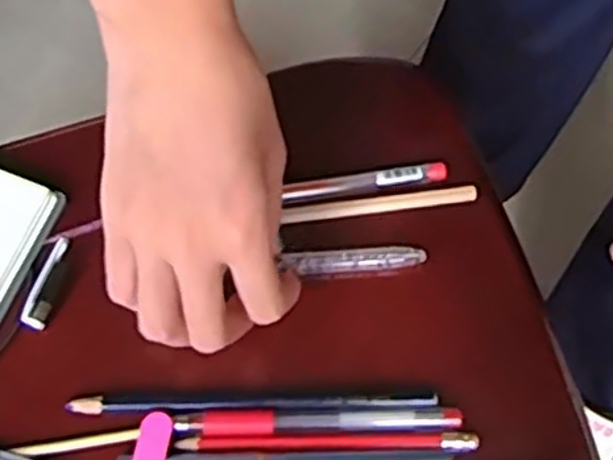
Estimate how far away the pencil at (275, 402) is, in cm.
36.9
